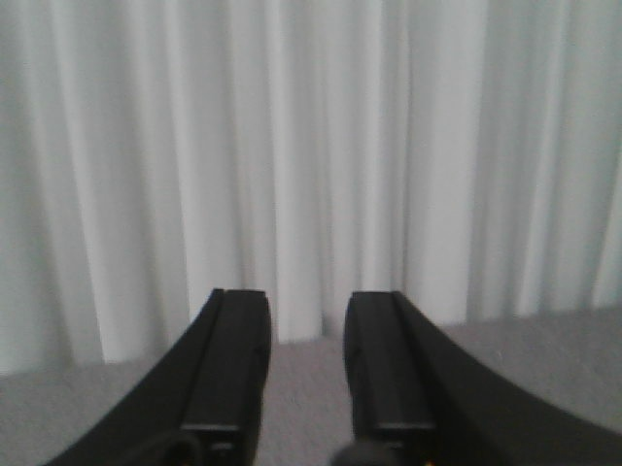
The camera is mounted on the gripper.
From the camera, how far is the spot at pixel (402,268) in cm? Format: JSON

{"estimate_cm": 77.9}

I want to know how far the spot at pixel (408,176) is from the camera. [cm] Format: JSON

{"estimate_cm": 71.8}

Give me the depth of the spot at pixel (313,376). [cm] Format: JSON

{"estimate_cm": 66.3}

